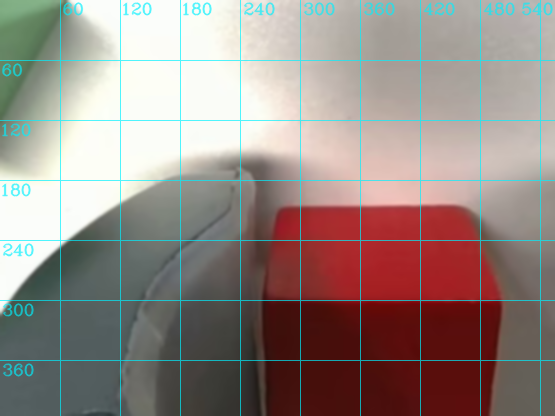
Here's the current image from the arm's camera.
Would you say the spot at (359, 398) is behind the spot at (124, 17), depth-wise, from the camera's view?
No.
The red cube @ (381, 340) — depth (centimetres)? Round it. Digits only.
12
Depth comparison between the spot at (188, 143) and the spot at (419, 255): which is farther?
spot at (188, 143)
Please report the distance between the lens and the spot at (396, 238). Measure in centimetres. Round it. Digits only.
14
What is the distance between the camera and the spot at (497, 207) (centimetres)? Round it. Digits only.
16
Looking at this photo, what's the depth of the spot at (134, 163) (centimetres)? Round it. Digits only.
16
